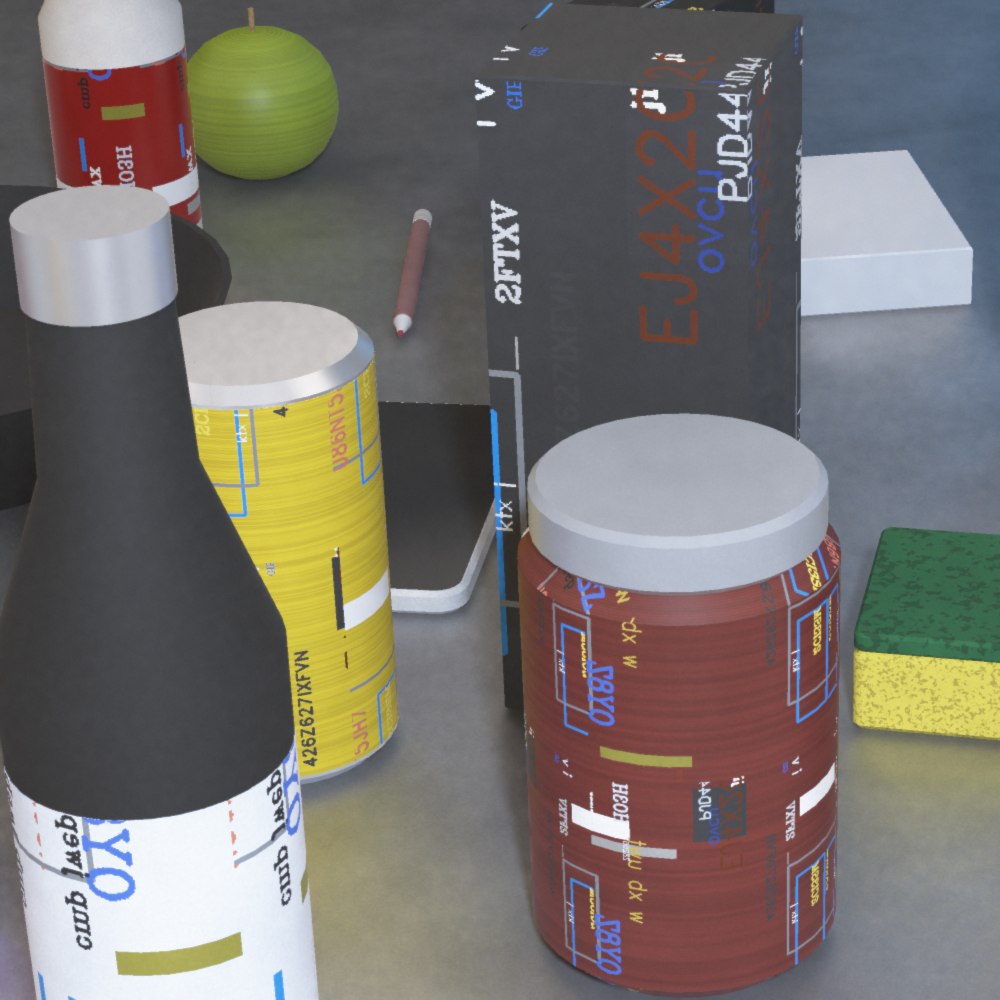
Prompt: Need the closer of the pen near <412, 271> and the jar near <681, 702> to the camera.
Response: the jar

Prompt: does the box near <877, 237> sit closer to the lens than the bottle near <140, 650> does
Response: no

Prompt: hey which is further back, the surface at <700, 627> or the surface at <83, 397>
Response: the surface at <700, 627>

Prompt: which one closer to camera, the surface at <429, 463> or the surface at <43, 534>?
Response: the surface at <43, 534>

